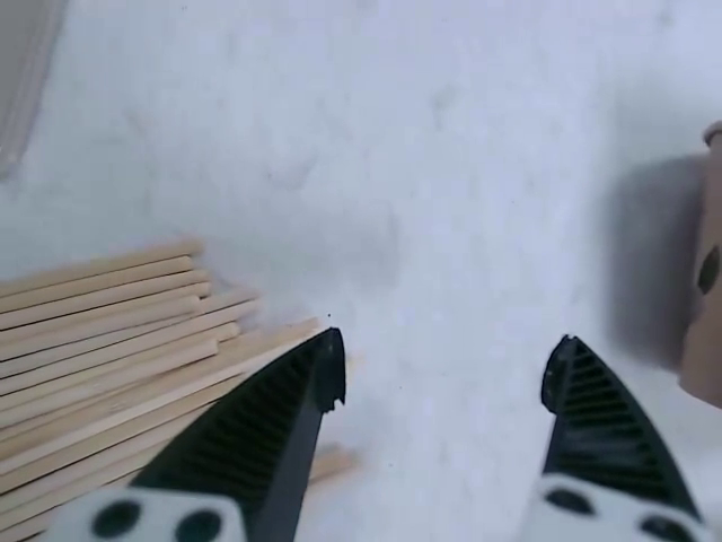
Query: Please estimate how far the surface at (498, 448) lies from the table at (451, 136). Reply in plain English.
Result: Approximately 11.9cm.
Query: which of the surface at (624, 446) and the surface at (382, 429) does the camera see from farther away
Reply in plain English.
Result: It would be the surface at (382, 429).
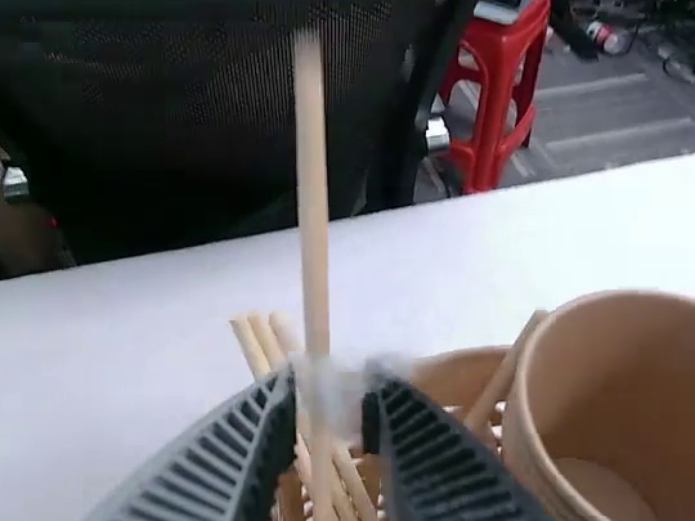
Query: Please estimate how far the surface at (110, 175) lies from the surface at (274, 299). Reply in plain English.
Result: Approximately 23.5cm.
Query: which of the surface at (274, 299) and the surface at (110, 175) does the camera see from farther away
Reply in plain English.
Result: It would be the surface at (110, 175).
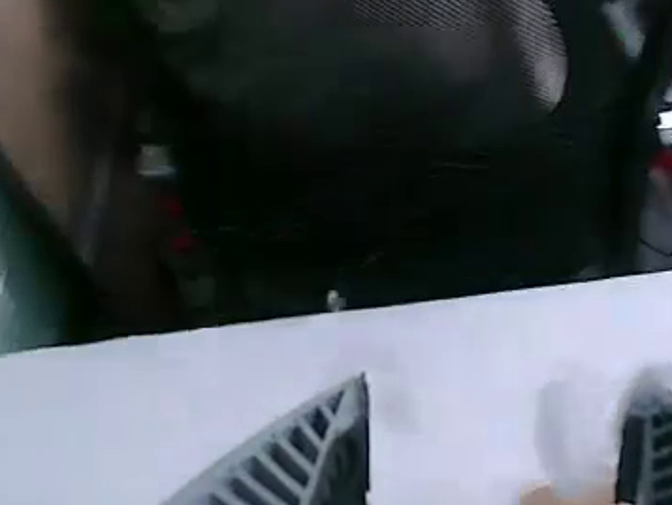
Query: Please estimate how far the surface at (51, 59) lies from the surface at (17, 140). Reply in plain English.
Result: Approximately 17.0cm.
Query: which of the surface at (17, 140) and the surface at (185, 428) does the camera see from farther away
Reply in plain English.
Result: It would be the surface at (17, 140).
